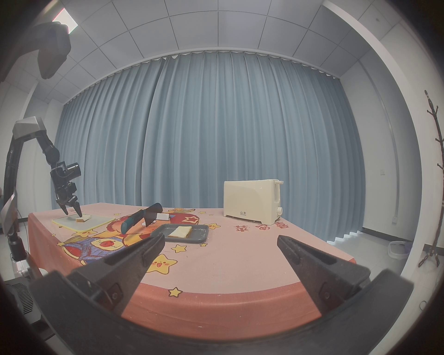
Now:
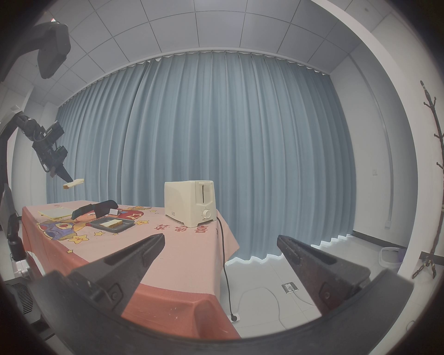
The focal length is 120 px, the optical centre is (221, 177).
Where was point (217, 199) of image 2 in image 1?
hidden
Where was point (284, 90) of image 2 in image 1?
[301, 93]
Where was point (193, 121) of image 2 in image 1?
[219, 121]
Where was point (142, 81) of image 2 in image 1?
[159, 78]
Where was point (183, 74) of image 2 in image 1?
[203, 73]
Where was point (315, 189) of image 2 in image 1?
[332, 187]
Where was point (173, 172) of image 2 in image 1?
[200, 172]
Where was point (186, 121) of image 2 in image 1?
[212, 121]
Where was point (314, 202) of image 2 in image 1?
[331, 200]
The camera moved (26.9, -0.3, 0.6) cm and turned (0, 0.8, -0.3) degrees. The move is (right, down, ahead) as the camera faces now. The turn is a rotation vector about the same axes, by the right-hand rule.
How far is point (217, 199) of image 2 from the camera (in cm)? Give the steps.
In image 1: hidden, so can't triangulate
Estimated depth: about 120.8 cm
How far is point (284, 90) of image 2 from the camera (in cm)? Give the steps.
In image 1: (301, 93)
Lens distortion: too large to triangulate
Estimated depth: about 128.0 cm
